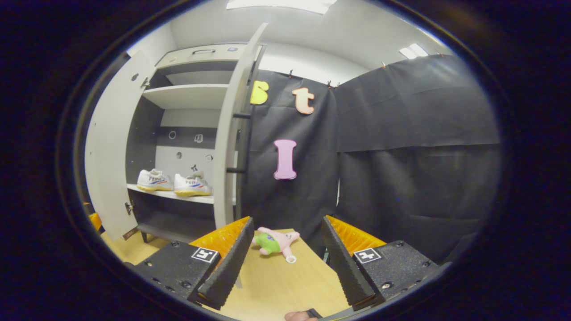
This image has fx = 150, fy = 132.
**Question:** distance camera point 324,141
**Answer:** 42.0 inches

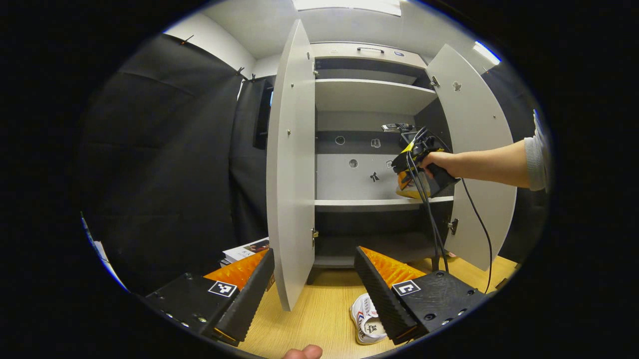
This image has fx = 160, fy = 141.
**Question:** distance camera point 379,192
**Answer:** 27.3 inches

